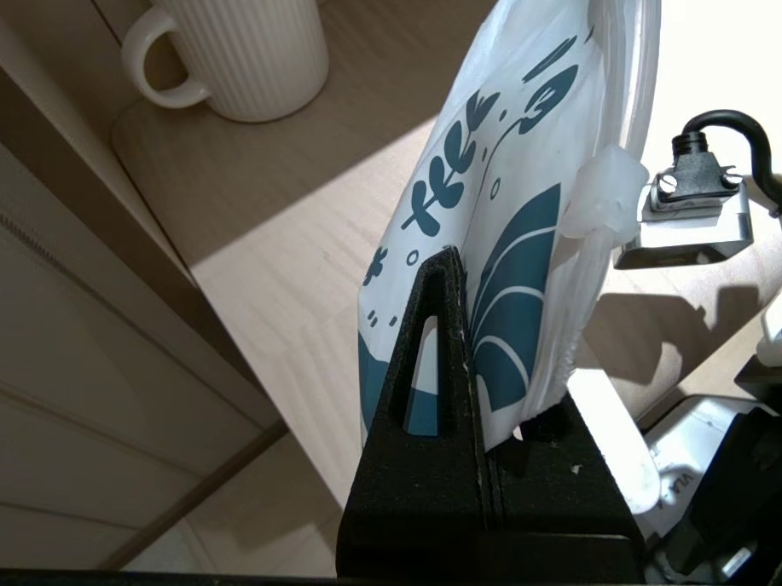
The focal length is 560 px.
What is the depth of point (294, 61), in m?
0.33
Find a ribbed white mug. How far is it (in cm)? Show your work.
Position in the image: (239, 18)
Endpoints: (123, 47), (326, 47)
Size in the image = 326 - 123 = 203 px
True size ≈ 11.2 cm
Depth = focal length · true size / size in the image = 560 · 11.2 / 203 = 30.9 cm
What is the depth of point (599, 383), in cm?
25.1
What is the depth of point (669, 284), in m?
0.28
